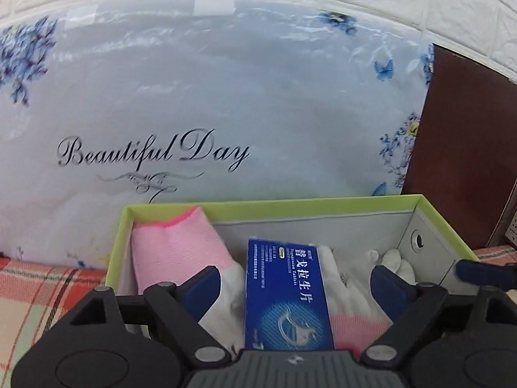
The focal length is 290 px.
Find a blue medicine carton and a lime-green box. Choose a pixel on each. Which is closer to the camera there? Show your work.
Blue medicine carton: at (287, 301), depth ~ 18.8 cm
Lime-green box: at (299, 204), depth ~ 24.4 cm
Compare the depths: 18.8 < 24.4
Closer to the camera: blue medicine carton
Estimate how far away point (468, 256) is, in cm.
21.4
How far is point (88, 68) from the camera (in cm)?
16.2
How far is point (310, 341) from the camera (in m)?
0.165
